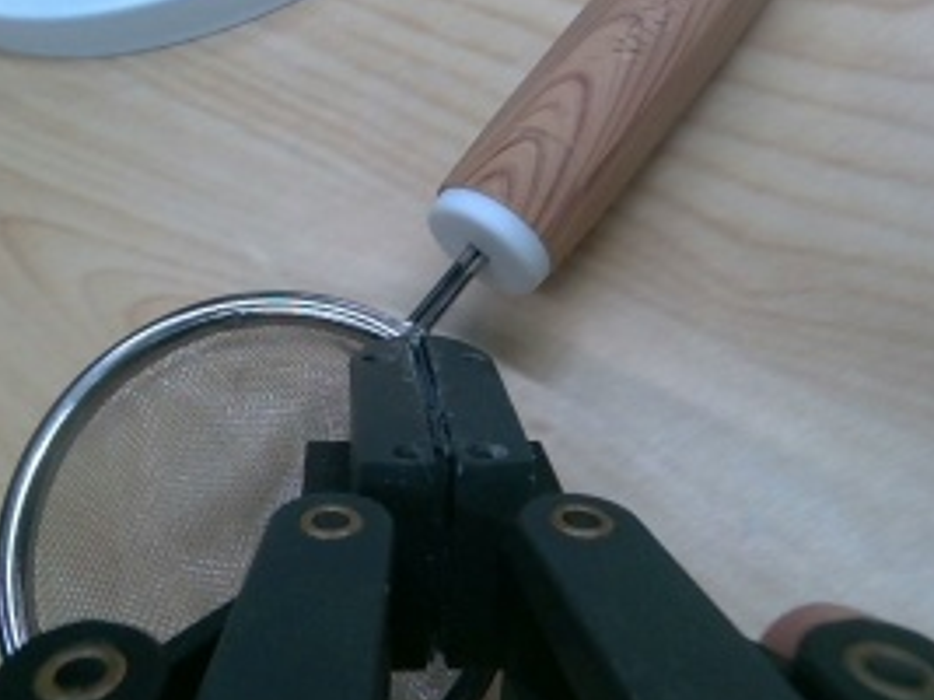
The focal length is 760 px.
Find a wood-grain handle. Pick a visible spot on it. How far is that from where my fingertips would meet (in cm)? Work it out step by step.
Where the fingertips would meet: at (428, 421), depth: about 11.2 cm
Wood-grain handle: at (606, 78), depth: about 11.9 cm
Ahead = object depth - fingertip depth = 11.9 - 11.2 = 0.7 cm
Right of the fingertips: about 2.9 cm
Down from the fingertips: about -5.3 cm
Distance = sqrt(ahead^2 + right^2 + down^2) = sqrt(0.7^2 + 2.9^2 + (-5.3)^2) = 6.1 cm
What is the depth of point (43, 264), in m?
0.16
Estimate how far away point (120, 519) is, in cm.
11.9
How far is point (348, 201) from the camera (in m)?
0.15
